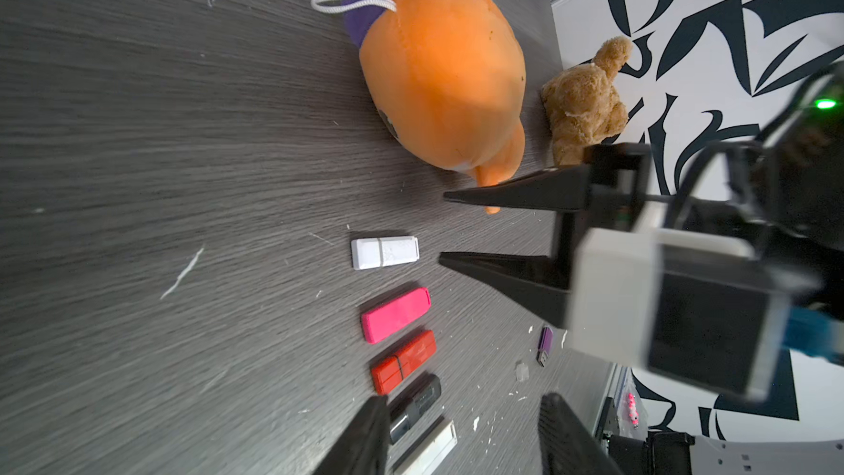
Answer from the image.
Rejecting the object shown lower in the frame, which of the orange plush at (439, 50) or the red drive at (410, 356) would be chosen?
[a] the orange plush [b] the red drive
a
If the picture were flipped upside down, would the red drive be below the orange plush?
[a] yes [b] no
b
